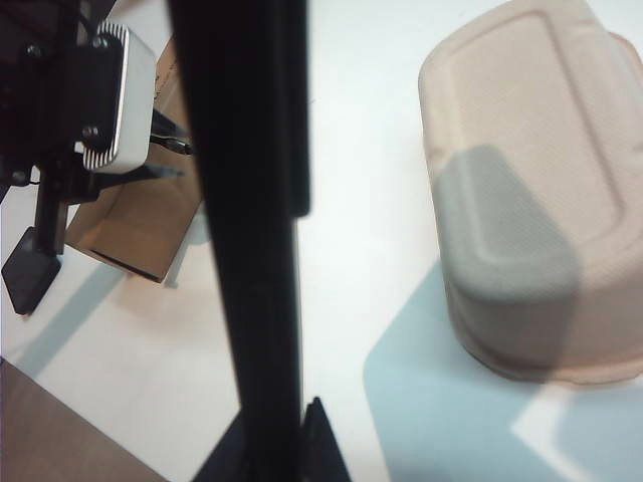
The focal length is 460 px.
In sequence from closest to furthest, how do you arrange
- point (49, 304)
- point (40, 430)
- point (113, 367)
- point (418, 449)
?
point (418, 449), point (113, 367), point (40, 430), point (49, 304)

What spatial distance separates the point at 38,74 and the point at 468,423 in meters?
0.288

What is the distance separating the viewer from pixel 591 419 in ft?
0.581

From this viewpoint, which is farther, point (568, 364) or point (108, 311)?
point (108, 311)

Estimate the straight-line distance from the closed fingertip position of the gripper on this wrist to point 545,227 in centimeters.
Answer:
12.1

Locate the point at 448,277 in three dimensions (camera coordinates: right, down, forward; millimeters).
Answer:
(50, 16, 190)

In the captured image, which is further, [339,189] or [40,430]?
[40,430]

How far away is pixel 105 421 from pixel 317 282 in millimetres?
217

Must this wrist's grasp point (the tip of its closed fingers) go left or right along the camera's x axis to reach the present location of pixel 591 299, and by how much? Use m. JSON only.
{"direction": "right", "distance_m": 0.098}

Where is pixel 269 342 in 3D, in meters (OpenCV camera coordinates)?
(-0.008, 0.014, 0.061)

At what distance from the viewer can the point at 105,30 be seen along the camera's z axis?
0.769 feet

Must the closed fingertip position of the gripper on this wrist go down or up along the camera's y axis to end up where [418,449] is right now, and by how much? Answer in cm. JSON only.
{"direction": "down", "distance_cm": 5.9}

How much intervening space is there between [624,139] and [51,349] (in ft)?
1.688

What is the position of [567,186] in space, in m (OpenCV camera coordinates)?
(0.088, -0.020, 0.168)

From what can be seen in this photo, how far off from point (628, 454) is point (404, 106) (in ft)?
0.755

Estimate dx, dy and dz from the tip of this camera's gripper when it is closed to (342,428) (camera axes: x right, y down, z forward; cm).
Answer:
(1.7, 6.1, 14.3)

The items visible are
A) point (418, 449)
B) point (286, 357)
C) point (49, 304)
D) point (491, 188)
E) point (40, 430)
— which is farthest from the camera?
point (49, 304)

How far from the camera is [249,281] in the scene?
56 mm

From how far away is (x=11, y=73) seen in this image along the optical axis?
25.1 cm

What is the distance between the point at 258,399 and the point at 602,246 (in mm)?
134

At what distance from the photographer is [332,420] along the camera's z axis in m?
0.244

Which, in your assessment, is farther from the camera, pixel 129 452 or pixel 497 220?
pixel 129 452

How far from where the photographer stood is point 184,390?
12.74 inches

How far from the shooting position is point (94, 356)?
412mm

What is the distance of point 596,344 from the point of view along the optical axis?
0.173 meters

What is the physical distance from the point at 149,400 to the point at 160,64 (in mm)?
299

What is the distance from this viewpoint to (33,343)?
0.500 metres
